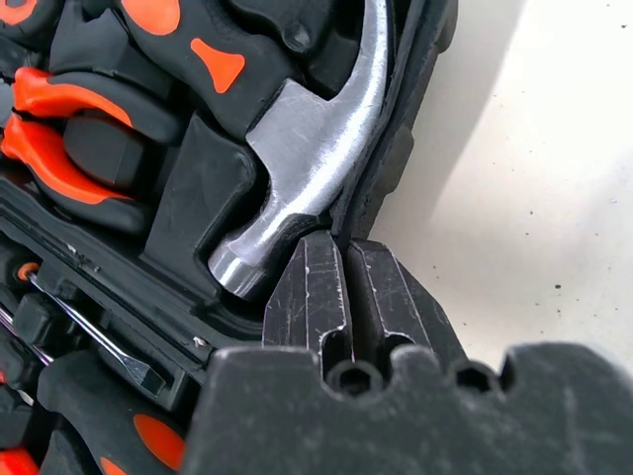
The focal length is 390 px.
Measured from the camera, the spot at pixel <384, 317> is 6.5 centimeters away.
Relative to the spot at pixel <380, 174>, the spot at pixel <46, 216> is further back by 5.0 centimeters.
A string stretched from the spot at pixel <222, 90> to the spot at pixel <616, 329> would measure 13.2 centimeters.
